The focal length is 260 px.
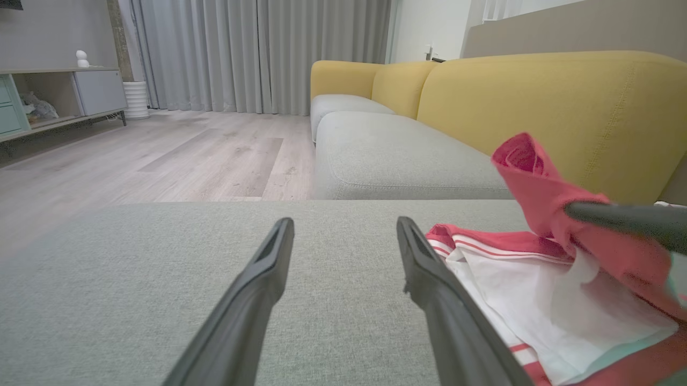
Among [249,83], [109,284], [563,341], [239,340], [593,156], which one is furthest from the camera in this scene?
[249,83]

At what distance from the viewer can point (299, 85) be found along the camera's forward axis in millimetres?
3326

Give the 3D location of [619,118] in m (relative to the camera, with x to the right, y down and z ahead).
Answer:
(0.618, -0.191, 0.553)

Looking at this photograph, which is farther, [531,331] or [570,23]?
[570,23]

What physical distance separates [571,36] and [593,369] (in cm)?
127.6

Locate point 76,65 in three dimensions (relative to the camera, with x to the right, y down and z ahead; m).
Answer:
(-2.246, -1.171, 2.060)

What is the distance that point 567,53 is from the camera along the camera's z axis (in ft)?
2.352

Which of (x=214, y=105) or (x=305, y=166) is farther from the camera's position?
(x=214, y=105)

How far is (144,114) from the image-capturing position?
2646mm

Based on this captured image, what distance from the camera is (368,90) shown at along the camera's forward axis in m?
2.584

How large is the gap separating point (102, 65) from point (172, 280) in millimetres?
3328

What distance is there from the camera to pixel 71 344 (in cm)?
17.1

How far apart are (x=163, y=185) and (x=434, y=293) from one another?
4.962 ft

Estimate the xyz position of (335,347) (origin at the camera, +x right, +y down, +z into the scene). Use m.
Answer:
(-0.006, 0.101, 0.181)

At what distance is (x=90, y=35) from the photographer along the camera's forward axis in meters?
2.186

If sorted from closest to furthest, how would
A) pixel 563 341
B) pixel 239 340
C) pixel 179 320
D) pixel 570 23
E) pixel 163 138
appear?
1. pixel 239 340
2. pixel 563 341
3. pixel 179 320
4. pixel 570 23
5. pixel 163 138

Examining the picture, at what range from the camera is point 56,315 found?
19.1 cm

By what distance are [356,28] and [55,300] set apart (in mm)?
3666

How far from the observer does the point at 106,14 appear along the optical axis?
2.282m

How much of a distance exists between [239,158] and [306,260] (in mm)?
1612

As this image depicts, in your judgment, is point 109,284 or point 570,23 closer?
point 109,284

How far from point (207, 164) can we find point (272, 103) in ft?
6.945

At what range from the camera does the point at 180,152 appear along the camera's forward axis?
173.8 cm
